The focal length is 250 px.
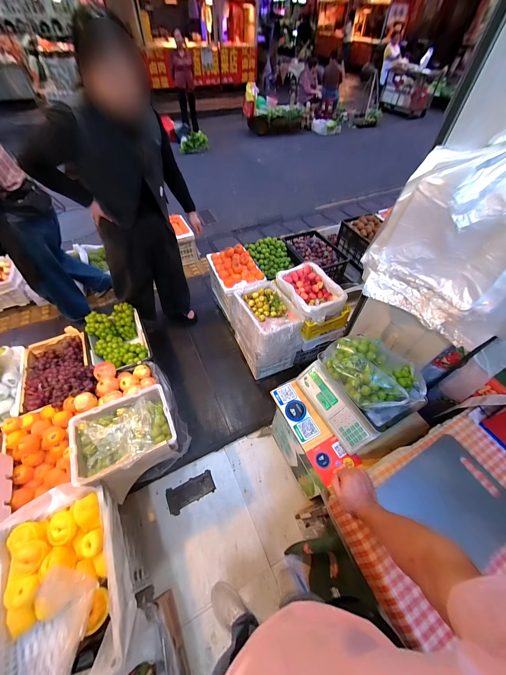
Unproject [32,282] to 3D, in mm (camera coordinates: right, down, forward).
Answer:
(-1357, -341, 1544)

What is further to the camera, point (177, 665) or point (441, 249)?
point (177, 665)

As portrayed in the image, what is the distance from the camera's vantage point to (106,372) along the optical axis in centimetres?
128.2

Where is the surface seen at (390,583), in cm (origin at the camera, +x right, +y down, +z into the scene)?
(31.0, 55.4, 56.5)

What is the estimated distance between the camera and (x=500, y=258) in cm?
53.7

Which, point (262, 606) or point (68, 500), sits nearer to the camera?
point (68, 500)

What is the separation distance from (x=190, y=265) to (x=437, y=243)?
211.0cm

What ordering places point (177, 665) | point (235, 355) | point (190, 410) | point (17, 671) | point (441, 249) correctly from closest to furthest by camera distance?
1. point (441, 249)
2. point (17, 671)
3. point (177, 665)
4. point (190, 410)
5. point (235, 355)

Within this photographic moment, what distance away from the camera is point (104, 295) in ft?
6.79

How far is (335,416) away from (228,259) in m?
1.25

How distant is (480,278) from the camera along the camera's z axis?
57.5 cm

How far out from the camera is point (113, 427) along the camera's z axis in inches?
41.37

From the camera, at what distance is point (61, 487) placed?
0.95 meters

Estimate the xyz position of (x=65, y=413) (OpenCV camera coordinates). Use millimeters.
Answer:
(-910, 371, 1218)

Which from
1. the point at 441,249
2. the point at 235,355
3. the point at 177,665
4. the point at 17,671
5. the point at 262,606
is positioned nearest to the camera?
the point at 441,249

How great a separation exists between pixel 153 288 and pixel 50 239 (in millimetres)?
625

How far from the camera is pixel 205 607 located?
3.590 feet

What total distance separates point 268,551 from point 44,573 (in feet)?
2.88

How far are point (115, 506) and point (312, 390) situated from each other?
89.8 cm

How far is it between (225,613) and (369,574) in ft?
2.67

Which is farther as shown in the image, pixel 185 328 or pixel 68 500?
pixel 185 328

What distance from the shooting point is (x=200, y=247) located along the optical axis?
2626 mm

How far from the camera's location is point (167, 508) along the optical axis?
130.0 cm
